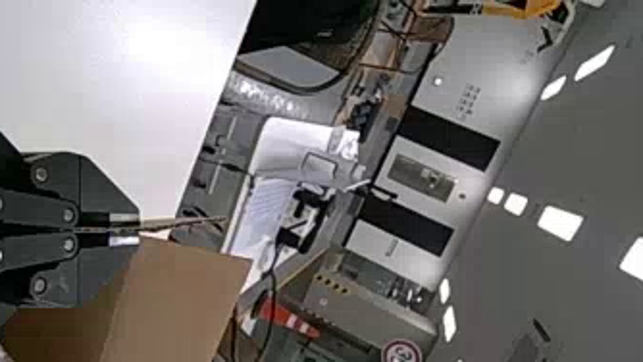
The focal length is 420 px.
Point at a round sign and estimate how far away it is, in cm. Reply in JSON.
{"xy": [401, 357], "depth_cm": 484.6}
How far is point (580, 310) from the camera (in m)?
3.41
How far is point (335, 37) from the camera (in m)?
1.06
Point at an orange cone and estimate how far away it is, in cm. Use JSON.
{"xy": [289, 316], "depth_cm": 494.1}
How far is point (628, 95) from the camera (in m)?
4.61
